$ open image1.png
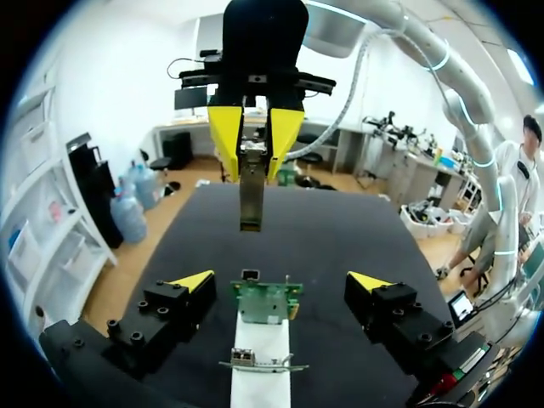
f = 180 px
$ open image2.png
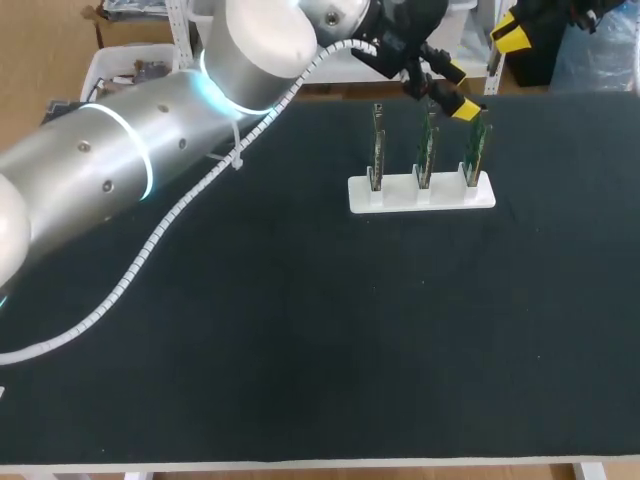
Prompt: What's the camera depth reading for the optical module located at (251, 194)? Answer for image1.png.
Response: 10.0 centimeters.

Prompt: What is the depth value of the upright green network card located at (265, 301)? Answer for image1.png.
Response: 17.0 centimeters.

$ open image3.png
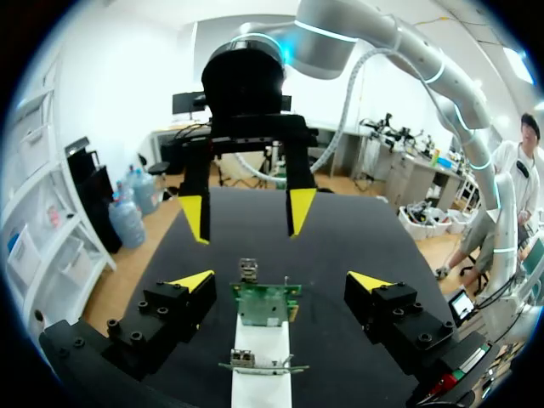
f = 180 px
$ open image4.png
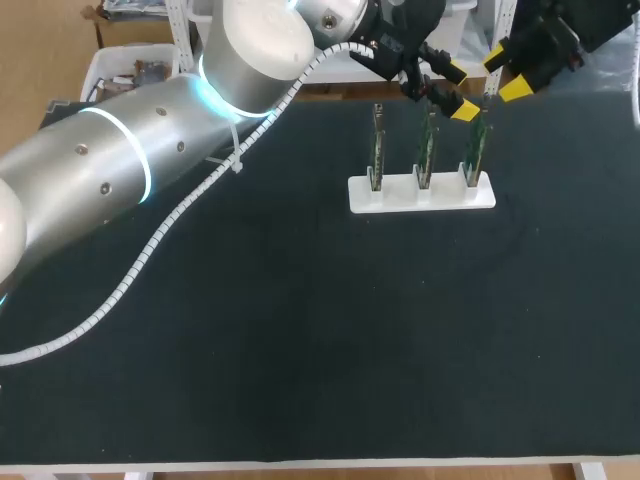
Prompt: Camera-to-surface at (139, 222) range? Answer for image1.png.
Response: 118.5 centimeters.

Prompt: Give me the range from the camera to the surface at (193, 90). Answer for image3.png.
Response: 216.8 centimeters.

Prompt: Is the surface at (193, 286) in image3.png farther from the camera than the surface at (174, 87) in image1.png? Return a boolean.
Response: False

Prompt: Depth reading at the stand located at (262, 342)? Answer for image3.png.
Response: 21.0 centimeters.

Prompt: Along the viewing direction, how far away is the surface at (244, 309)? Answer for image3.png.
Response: 18.0 centimeters.

